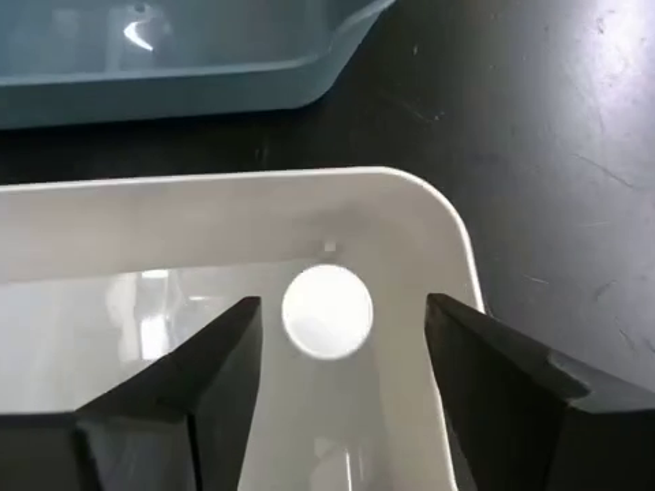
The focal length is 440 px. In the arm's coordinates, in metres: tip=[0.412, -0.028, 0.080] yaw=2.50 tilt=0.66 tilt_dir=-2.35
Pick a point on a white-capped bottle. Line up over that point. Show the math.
White-capped bottle: at (328, 313)
Spot straight below the gripper: (342, 323)
Offset right in the image ~ -0.005 m
Offset up in the image ~ 0.003 m
Image right, in the arm's axes = (cos(yaw), sin(yaw)) = (cos(2.50), sin(2.50)) = (-0.801, 0.598)
Image up, in the arm's axes = (-sin(yaw), cos(yaw)) = (-0.598, -0.801)
Move = offset right * image right + offset up * image up = -0.005 * (-0.801, 0.598) + 0.003 * (-0.598, -0.801) = (0.002, -0.005) m
Target = tip + move = (0.412, -0.028) + (0.002, -0.005) = (0.414, -0.033) m
Distance to move = sqrt(0.002**2 + (-0.005)**2) = 0.005 m
Lined up already (within 0.02 m)? 0.005 < 0.02, so yes
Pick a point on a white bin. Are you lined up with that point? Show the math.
White bin: at (415, 205)
Spot straight below the gripper: (342, 323)
Offset right in the image ~ 0.020 m
Offset up in the image ~ 0.032 m
Image right, in the arm's axes = (cos(yaw), sin(yaw)) = (cos(2.50), sin(2.50)) = (-0.801, 0.598)
Image up, in the arm's axes = (-sin(yaw), cos(yaw)) = (-0.598, -0.801)
Move = offset right * image right + offset up * image up = 0.020 * (-0.801, 0.598) + 0.032 * (-0.598, -0.801) = (-0.035, -0.014) m
Target = tip + move = (0.412, -0.028) + (-0.035, -0.014) = (0.377, -0.042) m
Distance to move = sqrt((-0.035)**2 + (-0.014)**2) = 0.038 m
Lined up (within 0.02 m)? 0.038 >= 0.02, so no
